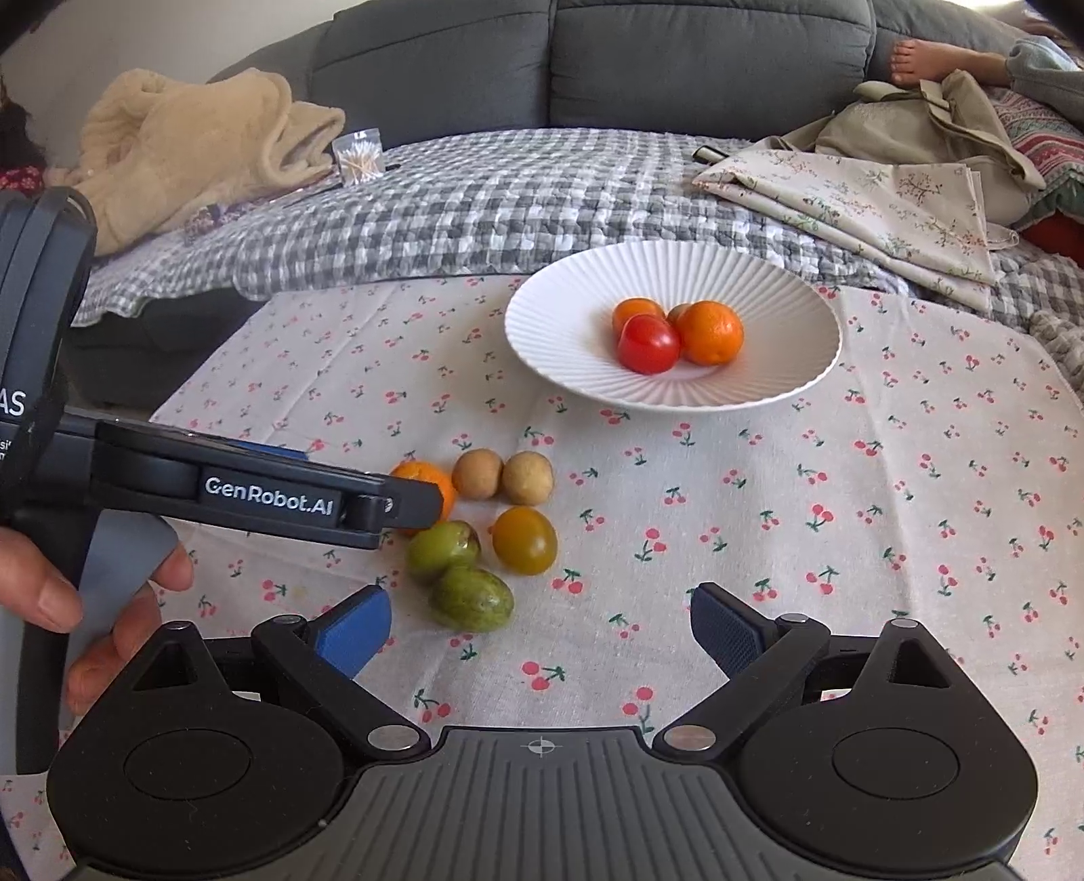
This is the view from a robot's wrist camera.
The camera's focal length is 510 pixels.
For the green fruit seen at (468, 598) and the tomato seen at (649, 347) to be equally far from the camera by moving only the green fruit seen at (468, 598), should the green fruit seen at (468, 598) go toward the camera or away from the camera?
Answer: away from the camera
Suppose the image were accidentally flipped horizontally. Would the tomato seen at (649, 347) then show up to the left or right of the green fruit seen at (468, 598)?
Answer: left
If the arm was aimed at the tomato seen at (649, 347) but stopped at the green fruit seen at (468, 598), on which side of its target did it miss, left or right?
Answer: left
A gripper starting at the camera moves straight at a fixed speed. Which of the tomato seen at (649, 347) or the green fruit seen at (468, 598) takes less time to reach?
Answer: the green fruit
